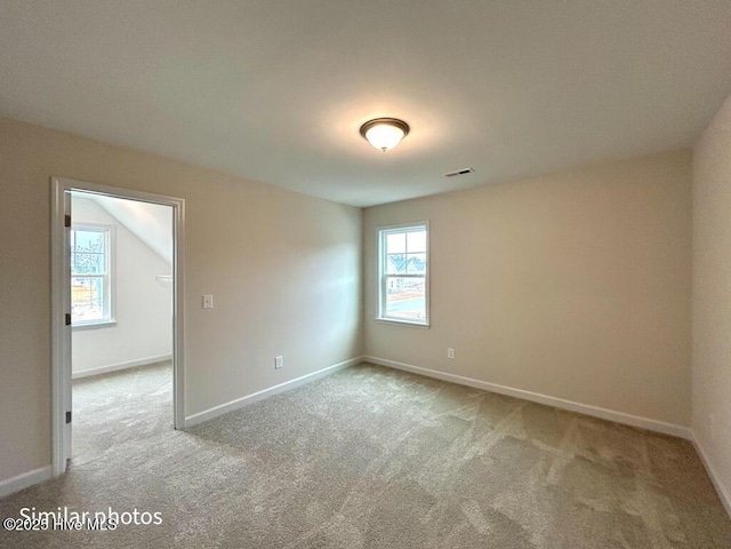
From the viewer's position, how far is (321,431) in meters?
2.74

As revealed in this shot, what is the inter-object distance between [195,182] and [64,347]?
1645 millimetres

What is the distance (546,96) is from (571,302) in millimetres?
2131

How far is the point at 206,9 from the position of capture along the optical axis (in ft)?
3.96

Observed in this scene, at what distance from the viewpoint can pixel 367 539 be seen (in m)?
1.62

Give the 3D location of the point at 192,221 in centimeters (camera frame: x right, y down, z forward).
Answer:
(-161, -49, 290)

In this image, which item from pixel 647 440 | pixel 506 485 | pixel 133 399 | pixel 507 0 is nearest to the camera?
pixel 507 0

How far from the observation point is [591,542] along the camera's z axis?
1.60 meters

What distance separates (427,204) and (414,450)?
2.93 metres

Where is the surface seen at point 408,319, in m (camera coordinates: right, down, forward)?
(0.62, 0.65, 4.49)

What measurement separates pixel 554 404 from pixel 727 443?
1415mm

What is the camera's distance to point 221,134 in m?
2.29

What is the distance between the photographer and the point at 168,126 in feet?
7.07

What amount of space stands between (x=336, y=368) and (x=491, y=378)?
2.03 metres

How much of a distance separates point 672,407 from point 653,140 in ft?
7.24

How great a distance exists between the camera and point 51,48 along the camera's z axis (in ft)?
4.58

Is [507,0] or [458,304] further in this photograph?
[458,304]

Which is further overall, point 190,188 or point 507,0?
point 190,188

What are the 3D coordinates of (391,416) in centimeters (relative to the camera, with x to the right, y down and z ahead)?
(25, 138, 302)

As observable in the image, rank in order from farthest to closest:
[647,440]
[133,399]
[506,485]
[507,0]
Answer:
[133,399] → [647,440] → [506,485] → [507,0]

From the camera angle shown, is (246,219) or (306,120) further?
(246,219)

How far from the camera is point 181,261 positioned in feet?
9.21

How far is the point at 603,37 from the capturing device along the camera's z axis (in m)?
1.34
